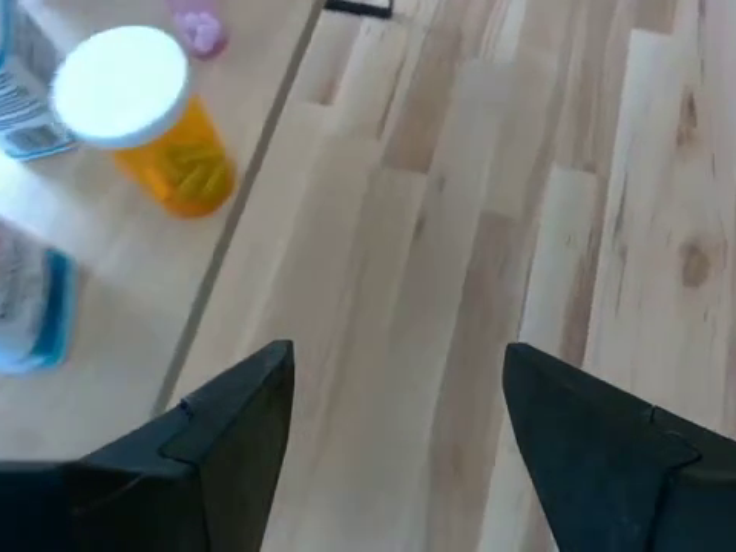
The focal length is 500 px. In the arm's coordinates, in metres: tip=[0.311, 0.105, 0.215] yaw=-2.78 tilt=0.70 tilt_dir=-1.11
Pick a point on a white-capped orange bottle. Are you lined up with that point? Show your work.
White-capped orange bottle: pixel (154, 124)
Where the gripper would land, going straight down: (409, 430)
Offset right in the picture: about -0.080 m
Offset up in the picture: about 0.083 m
Picture right, in the arm's axes = (cos(yaw), sin(yaw)) = (cos(-2.78), sin(-2.78)) = (-0.935, -0.354)
Picture up, in the arm's axes = (-sin(yaw), cos(yaw)) = (0.354, -0.935)
Move = offset right * picture right + offset up * picture up = -0.080 * (-0.935, -0.354) + 0.083 * (0.354, -0.935) = (0.104, -0.049) m
New position = tip + move = (0.311, 0.105) + (0.104, -0.049) = (0.415, 0.056) m
Length of the move = sqrt(0.104^2 + (-0.049)^2) = 0.115 m
Lined up (within 0.02 m)? 0.115 >= 0.02, so no
